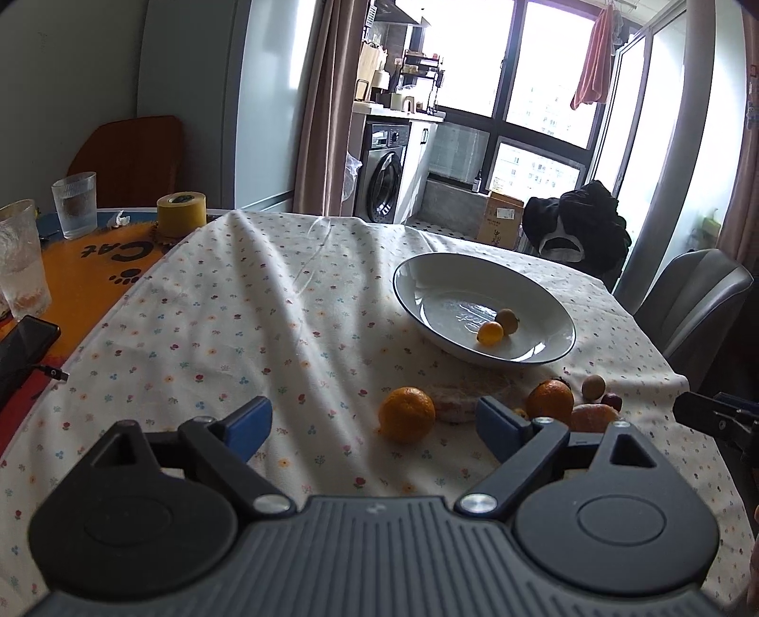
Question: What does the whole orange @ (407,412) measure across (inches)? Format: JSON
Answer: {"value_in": 1.5}

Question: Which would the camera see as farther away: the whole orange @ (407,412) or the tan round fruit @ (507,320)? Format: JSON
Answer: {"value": "tan round fruit"}

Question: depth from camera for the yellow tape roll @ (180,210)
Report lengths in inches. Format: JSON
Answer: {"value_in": 17.2}

